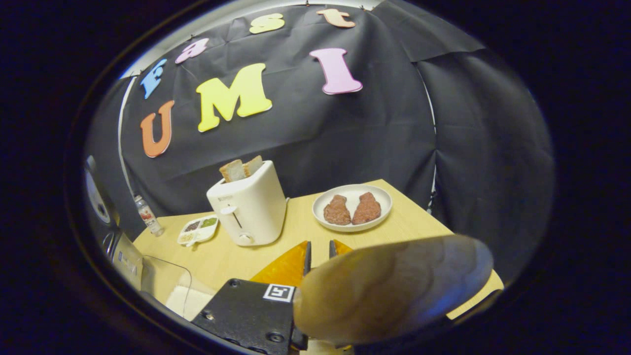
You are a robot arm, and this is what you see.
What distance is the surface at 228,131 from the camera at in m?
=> 0.558 metres
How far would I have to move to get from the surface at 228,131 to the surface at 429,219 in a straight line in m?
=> 0.759 metres
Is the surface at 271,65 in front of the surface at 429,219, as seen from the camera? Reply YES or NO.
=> NO
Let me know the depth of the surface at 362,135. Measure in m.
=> 0.602 metres
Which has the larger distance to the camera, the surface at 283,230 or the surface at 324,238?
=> the surface at 283,230
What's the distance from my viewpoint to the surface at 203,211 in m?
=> 0.622 metres
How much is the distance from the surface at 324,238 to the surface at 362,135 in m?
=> 0.480 metres
